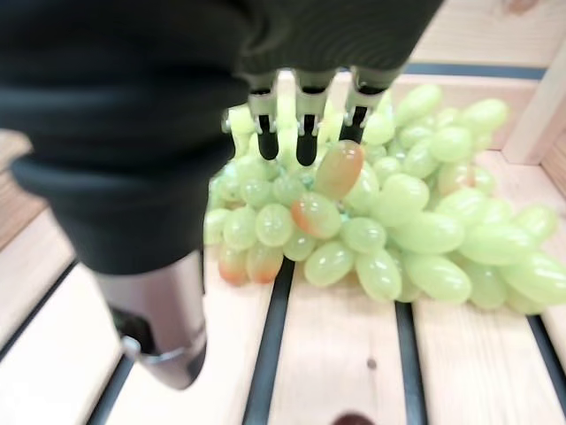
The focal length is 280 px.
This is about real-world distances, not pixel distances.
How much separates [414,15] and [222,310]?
15.3 centimetres

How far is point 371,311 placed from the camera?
15.9 centimetres

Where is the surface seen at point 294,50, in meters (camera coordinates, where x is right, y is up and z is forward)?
(0.006, 0.040, 0.065)

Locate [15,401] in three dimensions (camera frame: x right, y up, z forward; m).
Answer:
(-0.125, -0.087, 0.135)

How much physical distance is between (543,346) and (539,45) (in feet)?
0.706

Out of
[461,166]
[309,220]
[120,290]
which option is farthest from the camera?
[461,166]

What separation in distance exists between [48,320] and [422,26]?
0.222 m

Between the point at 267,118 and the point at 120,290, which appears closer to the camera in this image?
the point at 120,290

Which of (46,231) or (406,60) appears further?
(46,231)

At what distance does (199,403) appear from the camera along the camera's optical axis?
13.2cm

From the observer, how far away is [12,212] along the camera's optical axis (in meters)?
0.213

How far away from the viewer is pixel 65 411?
0.132 meters

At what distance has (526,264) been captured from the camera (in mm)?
133

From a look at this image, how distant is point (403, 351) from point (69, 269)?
0.221 m

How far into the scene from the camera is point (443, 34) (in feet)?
0.697

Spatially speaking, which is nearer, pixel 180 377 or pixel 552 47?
pixel 180 377

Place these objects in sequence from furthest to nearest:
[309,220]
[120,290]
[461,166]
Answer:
[461,166], [309,220], [120,290]

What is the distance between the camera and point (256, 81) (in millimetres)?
116

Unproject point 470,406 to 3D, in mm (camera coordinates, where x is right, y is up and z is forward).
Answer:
(90, -81, 124)

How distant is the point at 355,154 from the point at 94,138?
100 millimetres

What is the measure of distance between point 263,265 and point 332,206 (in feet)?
0.172

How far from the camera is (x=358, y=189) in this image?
0.138 metres

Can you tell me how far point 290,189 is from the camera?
14.5 centimetres
